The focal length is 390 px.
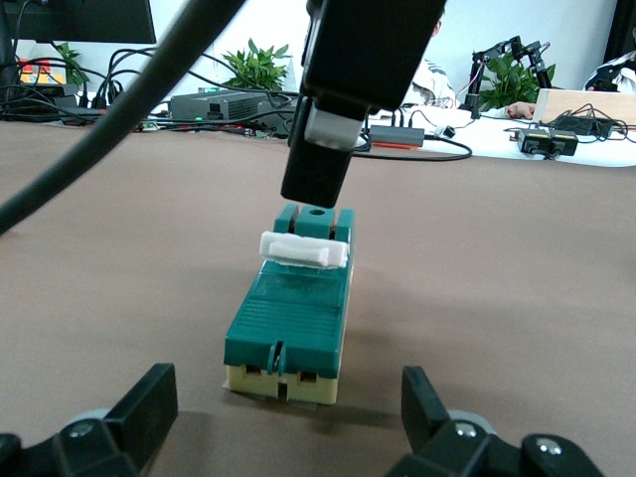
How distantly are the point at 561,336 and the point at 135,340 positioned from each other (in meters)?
0.215

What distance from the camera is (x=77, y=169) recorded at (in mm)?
143

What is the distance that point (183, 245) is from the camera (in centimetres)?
27.7

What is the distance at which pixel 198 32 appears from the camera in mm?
93

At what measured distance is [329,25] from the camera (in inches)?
4.60

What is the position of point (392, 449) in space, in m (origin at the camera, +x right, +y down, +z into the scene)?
(0.025, 0.074, 0.137)

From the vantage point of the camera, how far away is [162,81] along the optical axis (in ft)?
0.339

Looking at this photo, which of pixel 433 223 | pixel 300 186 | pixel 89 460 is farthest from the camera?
pixel 433 223

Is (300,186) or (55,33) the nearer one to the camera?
(300,186)

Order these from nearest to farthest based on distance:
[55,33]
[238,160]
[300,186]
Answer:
[300,186] < [238,160] < [55,33]

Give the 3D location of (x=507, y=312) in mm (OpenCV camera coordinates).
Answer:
(105, 39, 217)

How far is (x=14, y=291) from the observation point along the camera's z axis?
216 mm

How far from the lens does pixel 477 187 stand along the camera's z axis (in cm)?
44.3

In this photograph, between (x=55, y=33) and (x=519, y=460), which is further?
(x=55, y=33)

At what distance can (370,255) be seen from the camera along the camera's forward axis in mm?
276

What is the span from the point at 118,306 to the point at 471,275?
0.703 feet

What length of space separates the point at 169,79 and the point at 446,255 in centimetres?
22.8

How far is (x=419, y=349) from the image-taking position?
0.187 meters

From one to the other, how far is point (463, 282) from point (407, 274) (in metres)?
0.035

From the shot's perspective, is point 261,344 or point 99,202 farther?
point 99,202

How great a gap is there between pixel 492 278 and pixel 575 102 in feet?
3.684

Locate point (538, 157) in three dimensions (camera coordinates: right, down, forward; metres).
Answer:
(0.367, -0.145, 0.645)

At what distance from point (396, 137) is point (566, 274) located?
44.4 cm
